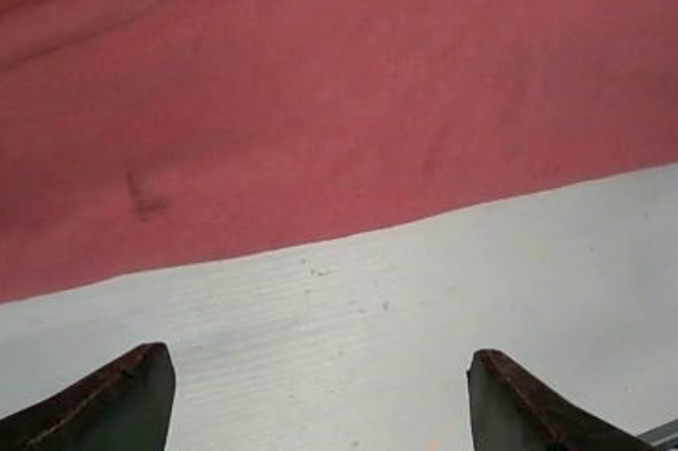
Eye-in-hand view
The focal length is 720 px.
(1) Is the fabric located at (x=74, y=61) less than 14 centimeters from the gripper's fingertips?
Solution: Yes.
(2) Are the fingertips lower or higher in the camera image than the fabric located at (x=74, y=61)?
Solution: Lower.
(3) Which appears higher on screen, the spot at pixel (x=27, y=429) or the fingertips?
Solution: The fingertips.
